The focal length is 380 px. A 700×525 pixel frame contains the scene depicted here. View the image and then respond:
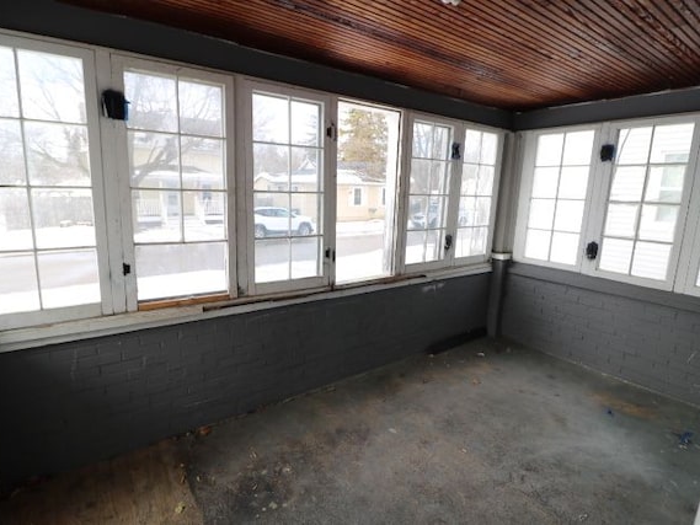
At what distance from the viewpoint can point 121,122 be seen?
207 cm

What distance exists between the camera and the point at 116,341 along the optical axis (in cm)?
222

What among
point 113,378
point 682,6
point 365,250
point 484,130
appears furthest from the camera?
point 365,250

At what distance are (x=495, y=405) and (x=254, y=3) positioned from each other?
3169 millimetres

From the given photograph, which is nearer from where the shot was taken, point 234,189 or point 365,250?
point 234,189

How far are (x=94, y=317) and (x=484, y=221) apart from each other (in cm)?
370

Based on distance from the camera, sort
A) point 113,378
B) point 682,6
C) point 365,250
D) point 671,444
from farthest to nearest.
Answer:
point 365,250, point 671,444, point 113,378, point 682,6

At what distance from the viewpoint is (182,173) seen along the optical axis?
7.55 ft

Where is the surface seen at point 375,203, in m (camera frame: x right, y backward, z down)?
(0.55, -8.17, -1.27)

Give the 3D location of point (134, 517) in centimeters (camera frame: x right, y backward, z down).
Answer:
(-110, -193, 130)

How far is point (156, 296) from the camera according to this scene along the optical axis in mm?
2359

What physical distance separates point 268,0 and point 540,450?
122 inches

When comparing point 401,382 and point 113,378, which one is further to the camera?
point 401,382

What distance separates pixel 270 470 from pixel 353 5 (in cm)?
260

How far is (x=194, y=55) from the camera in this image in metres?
2.24

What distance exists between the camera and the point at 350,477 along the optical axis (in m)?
2.25

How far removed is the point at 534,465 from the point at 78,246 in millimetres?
3005

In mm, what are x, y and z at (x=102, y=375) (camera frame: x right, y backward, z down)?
(-1452, -2208, 664)

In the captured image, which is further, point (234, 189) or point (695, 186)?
point (695, 186)

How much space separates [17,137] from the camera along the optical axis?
1850 millimetres

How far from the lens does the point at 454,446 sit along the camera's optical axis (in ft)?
8.38

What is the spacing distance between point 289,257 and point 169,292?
85 cm

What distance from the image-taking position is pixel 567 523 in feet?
6.57
